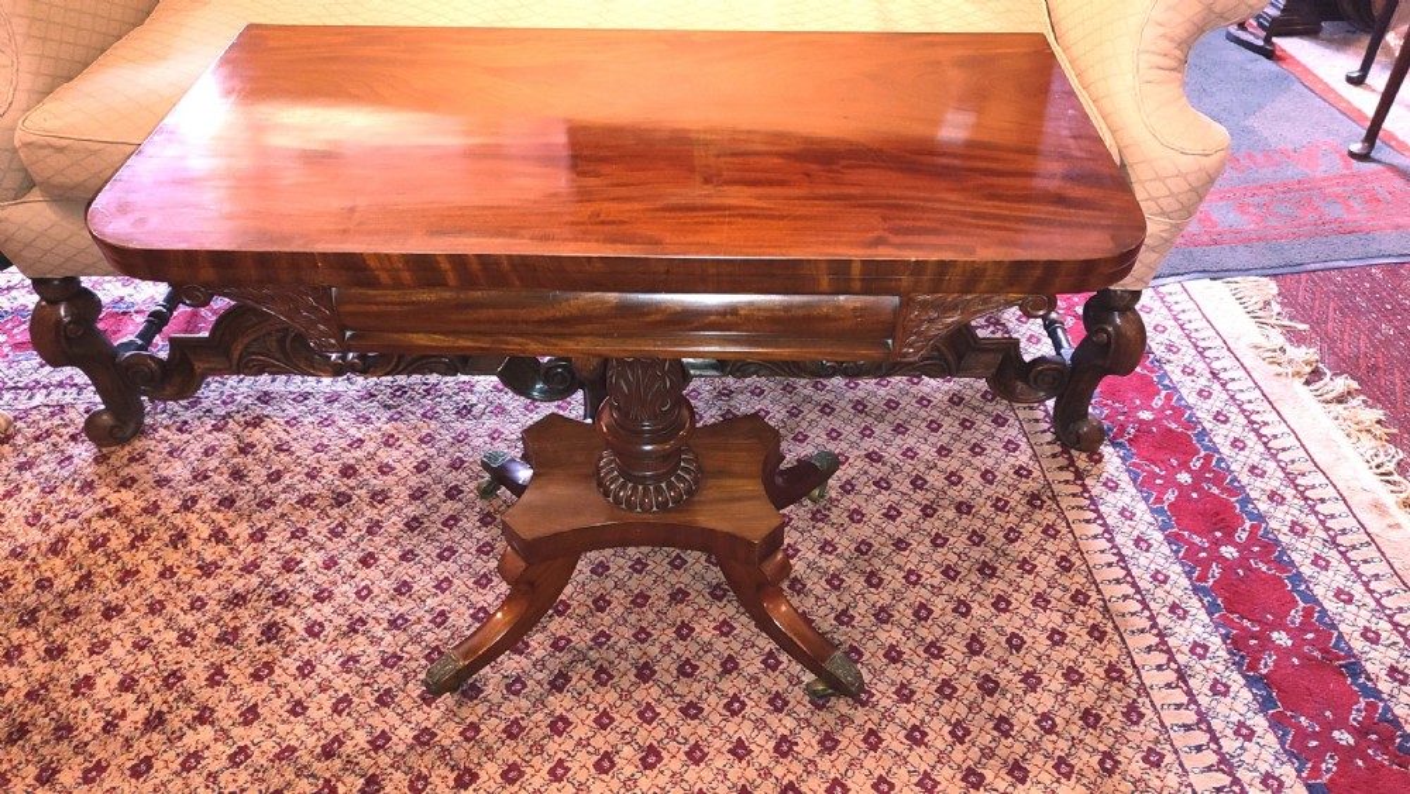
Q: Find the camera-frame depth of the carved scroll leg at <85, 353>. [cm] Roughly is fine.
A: It's 173 cm away.
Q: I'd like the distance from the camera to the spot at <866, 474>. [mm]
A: Roughly 1764 mm.
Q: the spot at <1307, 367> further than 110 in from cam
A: no
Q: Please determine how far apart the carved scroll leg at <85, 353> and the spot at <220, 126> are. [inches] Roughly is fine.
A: They're about 24 in apart.
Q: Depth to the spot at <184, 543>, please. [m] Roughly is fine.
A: Looks like 1.66 m.
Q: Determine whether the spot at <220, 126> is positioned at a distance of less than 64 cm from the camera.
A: no
